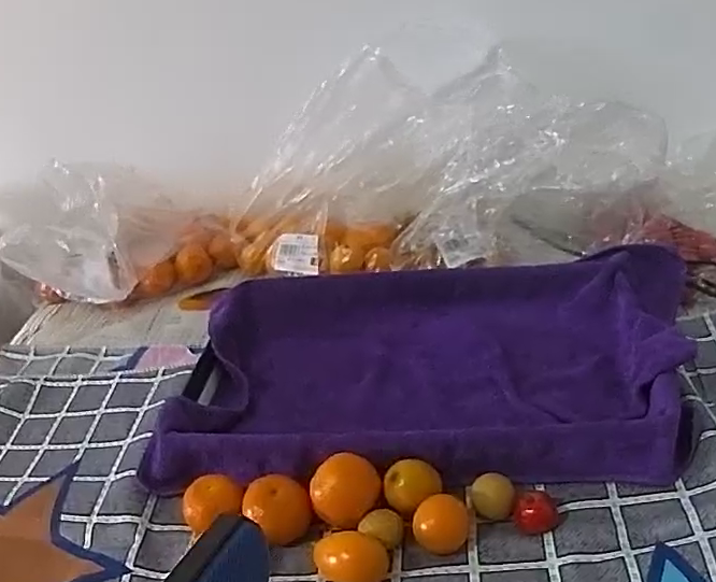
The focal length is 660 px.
1. Which object, the surface at x=383, y=526 or the surface at x=268, y=113, has more distance to the camera?
The surface at x=268, y=113
2. How far does the surface at x=138, y=216 lie from the point of view of this shot? [metres]
About 0.628 meters
3. Can you tell how far the surface at x=604, y=497 is from the camera? [metres]
About 0.350 meters
4. distance the surface at x=268, y=113 and the surface at x=623, y=539
[metres]
About 0.546 meters
